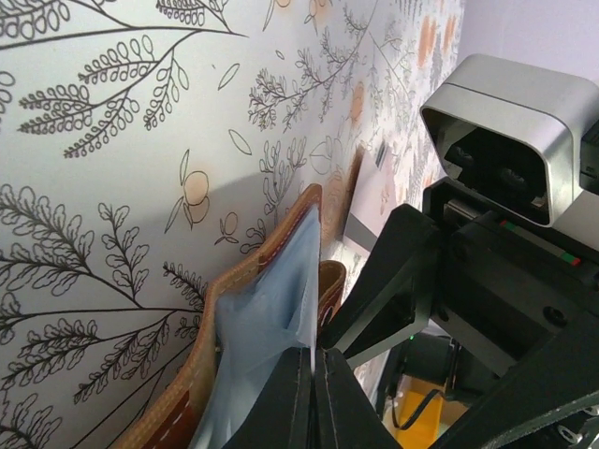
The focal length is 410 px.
Please tell me the depth of the spot at pixel (565,363) as seen from the camera.
1) 2.7 cm
2) 11.6 cm
3) 5.6 cm
4) 24.0 cm
Answer: 2) 11.6 cm
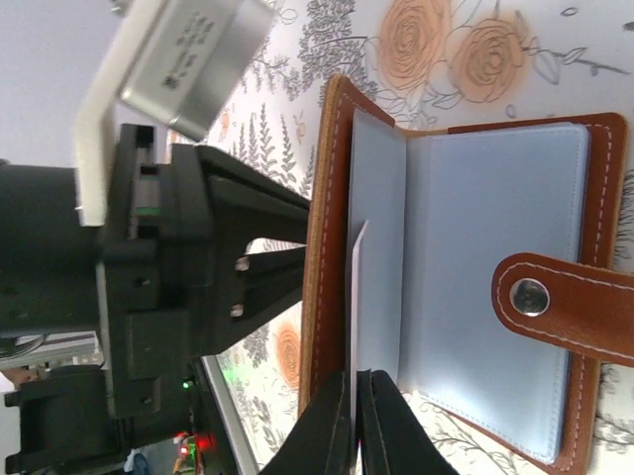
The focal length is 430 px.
Please tell me the depth of the spot at pixel (22,198) as seen from the camera.
1) 7.5 cm
2) 23.6 cm
3) 4.2 cm
4) 13.3 cm
Answer: 4) 13.3 cm
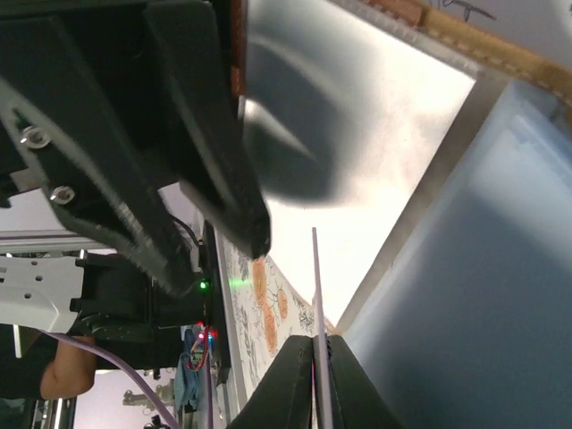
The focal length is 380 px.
Please tell me the depth of the spot at pixel (288,136) as seen from the camera.
1) 21.2 cm
2) 14.7 cm
3) 10.2 cm
Answer: 2) 14.7 cm
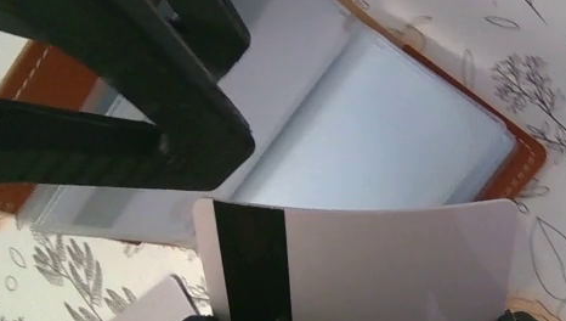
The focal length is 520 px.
Please tell me the depth of the spot at pixel (420,204) as seen from the camera.
1) 16.4 cm
2) 23.3 cm
3) 11.5 cm
4) 8.1 cm
Answer: 1) 16.4 cm
